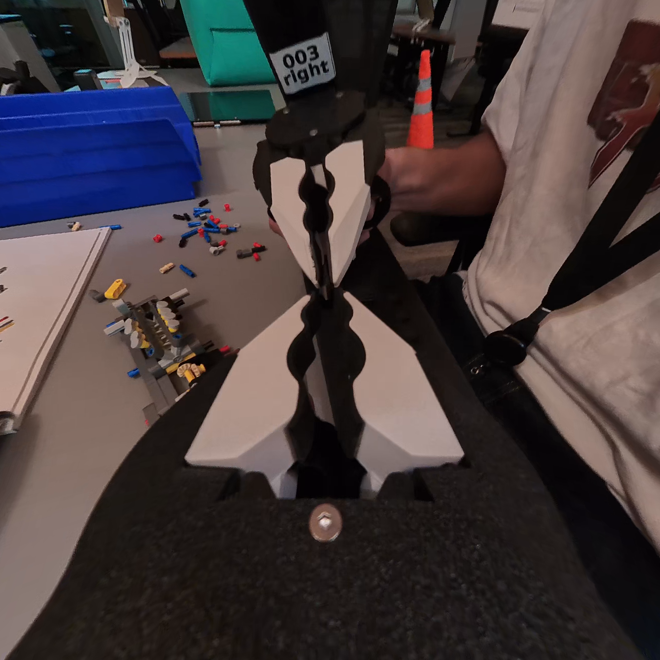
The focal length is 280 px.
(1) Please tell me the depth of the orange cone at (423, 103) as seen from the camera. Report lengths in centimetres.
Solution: 171.4 centimetres.
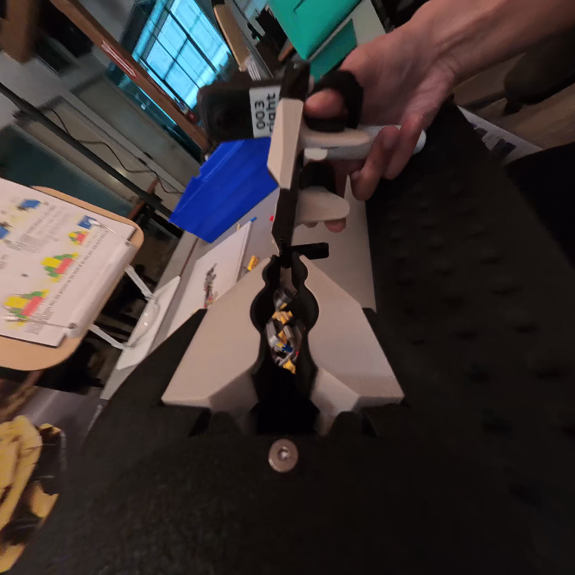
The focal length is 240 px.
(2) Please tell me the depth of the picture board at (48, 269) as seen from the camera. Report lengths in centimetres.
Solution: 44.2 centimetres.
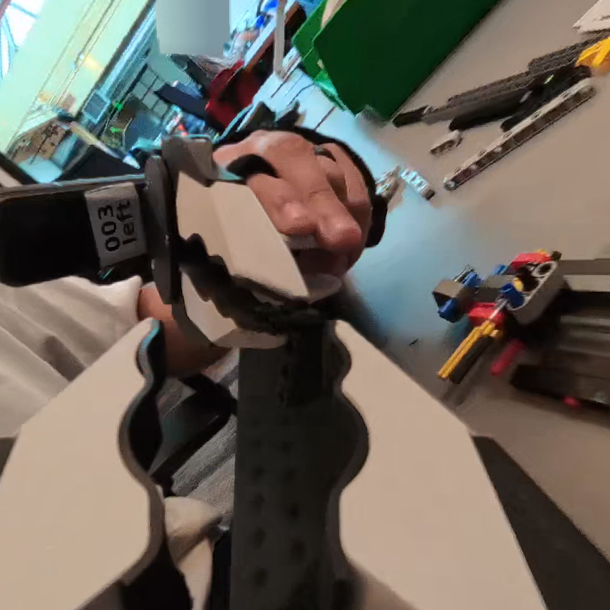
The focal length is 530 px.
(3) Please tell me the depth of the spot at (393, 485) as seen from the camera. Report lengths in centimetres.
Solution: 8.1 centimetres.
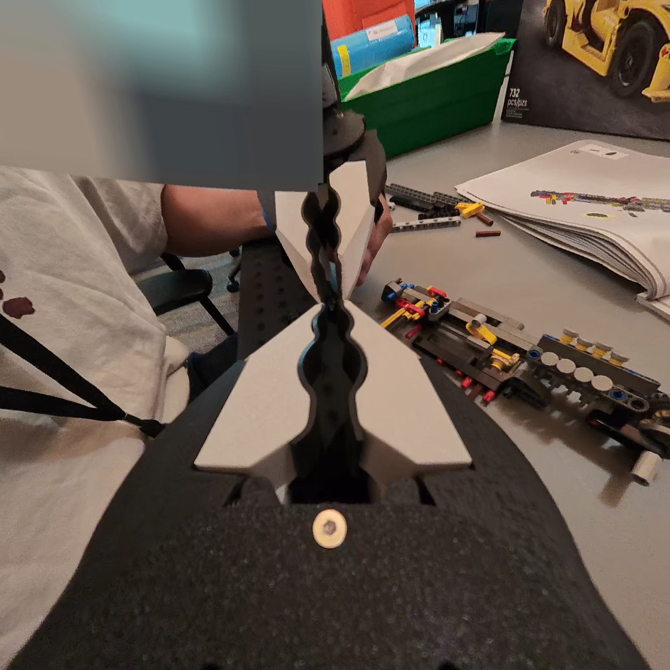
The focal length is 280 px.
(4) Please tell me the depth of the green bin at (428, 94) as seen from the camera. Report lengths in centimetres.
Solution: 43.7 centimetres.
